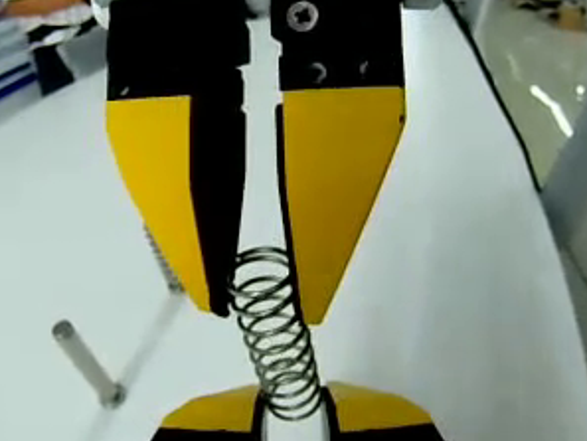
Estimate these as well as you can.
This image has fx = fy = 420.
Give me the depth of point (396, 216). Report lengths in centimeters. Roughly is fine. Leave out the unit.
30

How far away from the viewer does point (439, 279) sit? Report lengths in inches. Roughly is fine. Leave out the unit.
10

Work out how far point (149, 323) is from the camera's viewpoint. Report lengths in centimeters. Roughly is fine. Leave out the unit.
25

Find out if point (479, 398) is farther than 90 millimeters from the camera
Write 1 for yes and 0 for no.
1

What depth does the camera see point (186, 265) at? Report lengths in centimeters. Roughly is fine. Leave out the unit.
8

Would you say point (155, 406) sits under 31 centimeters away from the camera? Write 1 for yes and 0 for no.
1

